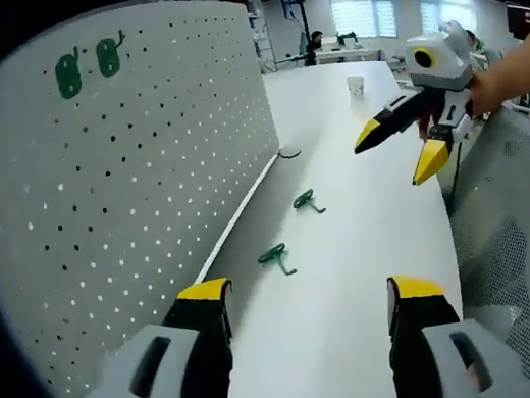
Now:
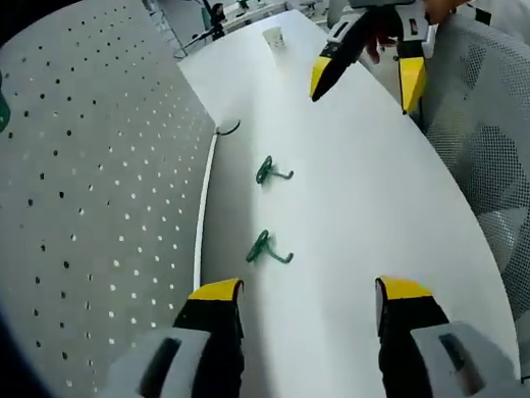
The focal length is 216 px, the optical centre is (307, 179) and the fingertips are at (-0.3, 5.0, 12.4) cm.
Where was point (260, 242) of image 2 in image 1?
[275, 251]
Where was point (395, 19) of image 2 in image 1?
[442, 103]
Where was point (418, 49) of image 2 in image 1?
[448, 133]
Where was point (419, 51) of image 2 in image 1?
[448, 135]
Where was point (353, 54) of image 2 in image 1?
[400, 125]
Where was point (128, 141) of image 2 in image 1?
[193, 140]
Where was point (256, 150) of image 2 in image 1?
[304, 180]
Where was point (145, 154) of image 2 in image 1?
[204, 156]
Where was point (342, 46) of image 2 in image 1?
[392, 116]
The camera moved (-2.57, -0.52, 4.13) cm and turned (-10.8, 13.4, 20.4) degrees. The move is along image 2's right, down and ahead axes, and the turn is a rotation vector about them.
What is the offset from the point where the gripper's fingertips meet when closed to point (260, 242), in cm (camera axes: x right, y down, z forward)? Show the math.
Same point in image 1: (275, 251)
Lens distortion: too large to triangulate
Depth ~ 23.7 cm
Right of the camera ~ -5.4 cm
Down from the camera ~ 7.2 cm
Offset = (right, down, depth) - fingertips = (-5.4, 7.2, 23.7) - (-0.3, 5.0, 12.4) = (-5.1, 2.2, 11.3) cm
Would closing now pinch that exact spot? no
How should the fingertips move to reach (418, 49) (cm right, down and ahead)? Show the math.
Same point in image 1: (448, 133)
Lens distortion: too large to triangulate
Depth ~ 13.8 cm
Right of the camera ~ 9.2 cm
Down from the camera ~ -10.8 cm
Offset = (right, down, depth) - fingertips = (9.2, -10.8, 13.8) - (-0.3, 5.0, 12.4) = (9.5, -15.8, 1.4) cm
Would closing now pinch that exact spot? no
